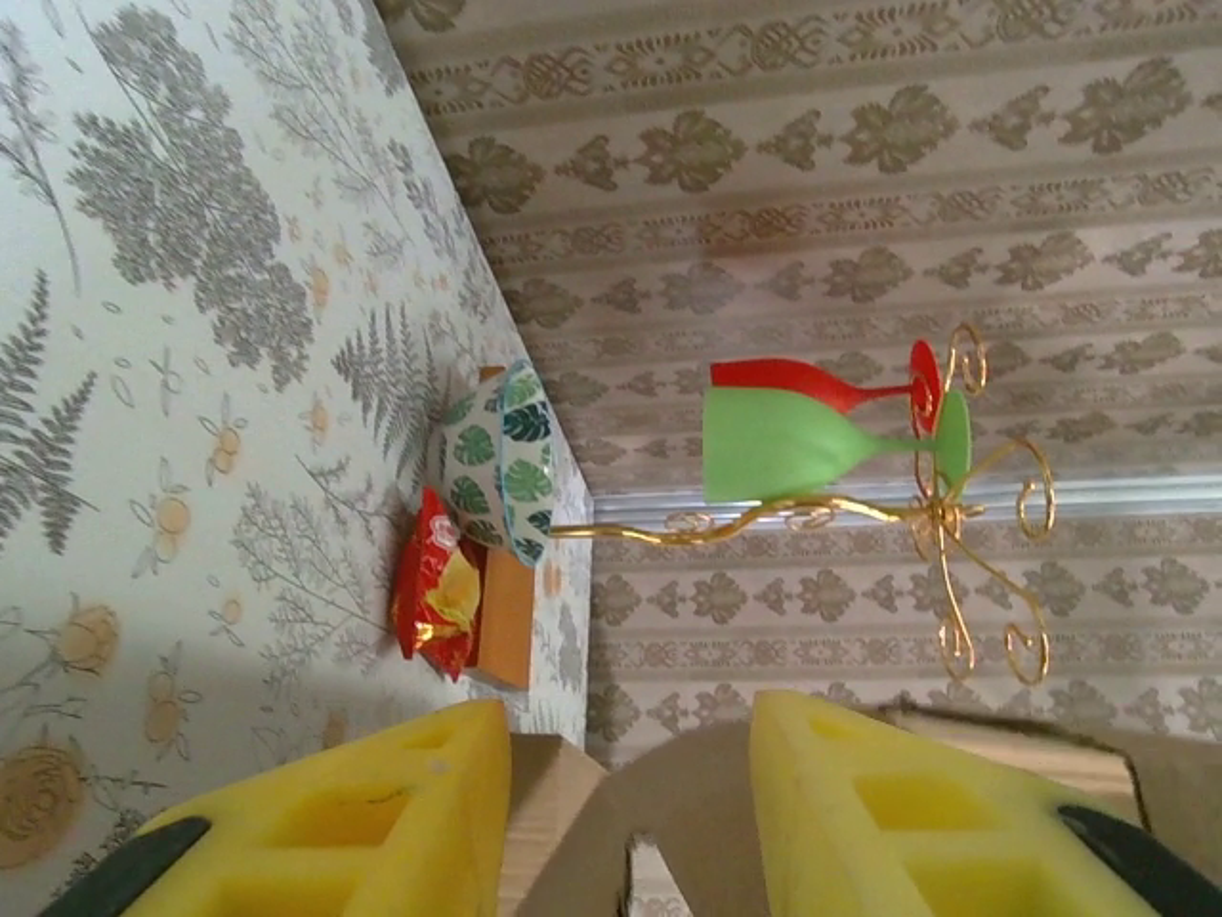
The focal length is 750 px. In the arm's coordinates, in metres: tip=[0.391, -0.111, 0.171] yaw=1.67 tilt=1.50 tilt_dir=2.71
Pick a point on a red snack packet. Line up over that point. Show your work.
Red snack packet: pixel (434, 602)
Going straight down, the gripper lands: left of the picture
Error right in the picture ≈ 0.245 m
Error up in the picture ≈ 0.127 m
Picture right, in the arm's axes = (cos(yaw), sin(yaw)) = (cos(1.67), sin(1.67)) = (-0.099, 0.995)
Picture up, in the arm's axes = (-sin(yaw), cos(yaw)) = (-0.995, -0.099)
Move = error right × picture right + error up × picture up = 0.245 × (-0.099, 0.995) + 0.127 × (-0.995, -0.099) = (-0.151, 0.231) m
Target = tip + move = (0.391, -0.111) + (-0.151, 0.231) = (0.240, 0.120) m
Length of the move = √((-0.151)² + 0.231²) = 0.276 m
Lined up to begin with (within 0.02 m)? 0.276 ≥ 0.02, so no
